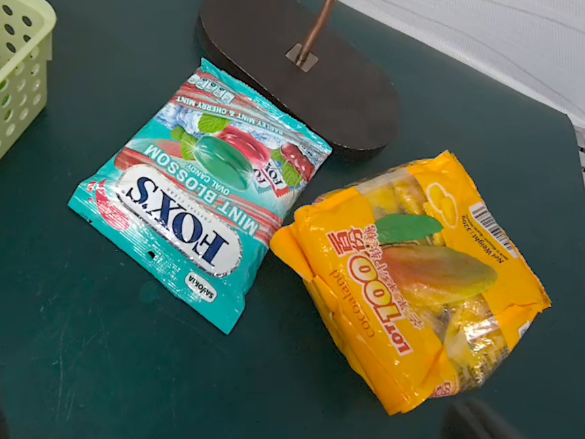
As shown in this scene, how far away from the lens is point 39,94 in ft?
0.991

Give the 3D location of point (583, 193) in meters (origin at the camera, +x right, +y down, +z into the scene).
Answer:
(0.311, -0.031, 0.560)

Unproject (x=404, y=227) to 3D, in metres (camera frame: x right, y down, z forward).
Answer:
(0.080, 0.004, 0.359)

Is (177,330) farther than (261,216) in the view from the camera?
No

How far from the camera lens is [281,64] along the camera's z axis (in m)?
0.426

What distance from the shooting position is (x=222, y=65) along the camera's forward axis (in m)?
0.408

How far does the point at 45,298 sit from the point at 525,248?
427mm

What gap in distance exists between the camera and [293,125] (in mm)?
402

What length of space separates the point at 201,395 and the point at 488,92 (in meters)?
0.467

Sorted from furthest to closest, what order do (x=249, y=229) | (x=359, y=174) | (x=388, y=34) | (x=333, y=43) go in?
(x=388, y=34), (x=333, y=43), (x=359, y=174), (x=249, y=229)

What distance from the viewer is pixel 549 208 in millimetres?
524

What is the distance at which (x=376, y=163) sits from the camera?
1.475ft

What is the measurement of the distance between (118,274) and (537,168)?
45.8cm

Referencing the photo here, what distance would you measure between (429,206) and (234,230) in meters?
0.152

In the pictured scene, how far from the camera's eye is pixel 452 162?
0.406 meters

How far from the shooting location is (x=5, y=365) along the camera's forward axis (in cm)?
25.6

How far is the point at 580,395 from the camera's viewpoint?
17.03 inches

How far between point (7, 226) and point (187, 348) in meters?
0.144

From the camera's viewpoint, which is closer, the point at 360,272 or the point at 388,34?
the point at 360,272

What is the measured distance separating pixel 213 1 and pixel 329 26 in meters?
0.149

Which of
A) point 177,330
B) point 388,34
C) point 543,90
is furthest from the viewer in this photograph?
point 543,90

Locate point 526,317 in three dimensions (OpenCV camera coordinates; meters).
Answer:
(0.163, 0.063, 0.369)

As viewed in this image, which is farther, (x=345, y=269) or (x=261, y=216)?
(x=261, y=216)
